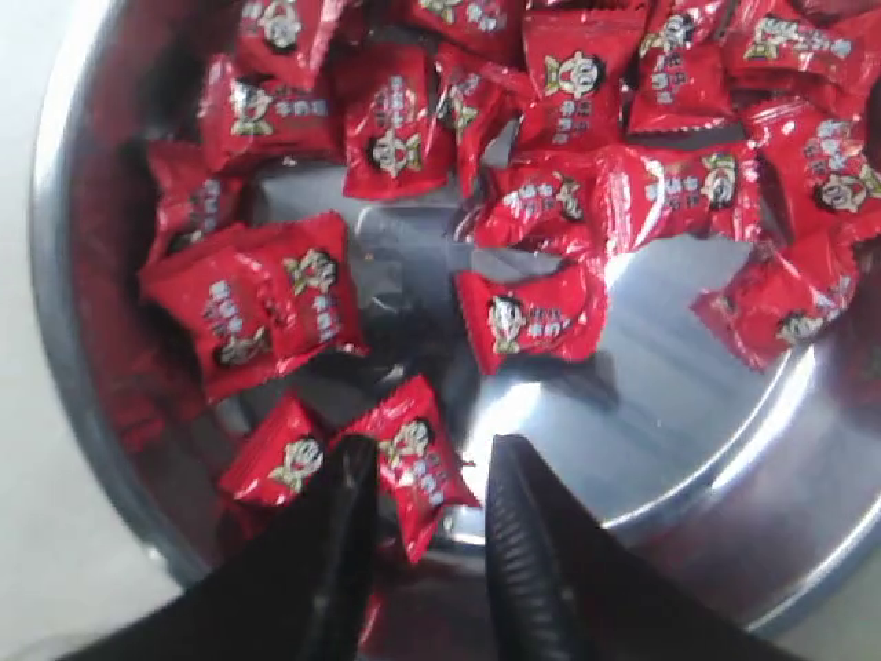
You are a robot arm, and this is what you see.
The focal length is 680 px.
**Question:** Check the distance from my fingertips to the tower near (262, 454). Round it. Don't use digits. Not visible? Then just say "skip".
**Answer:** skip

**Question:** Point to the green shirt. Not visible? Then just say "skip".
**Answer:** skip

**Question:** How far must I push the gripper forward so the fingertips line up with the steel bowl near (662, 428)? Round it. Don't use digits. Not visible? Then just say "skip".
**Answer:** eight centimetres

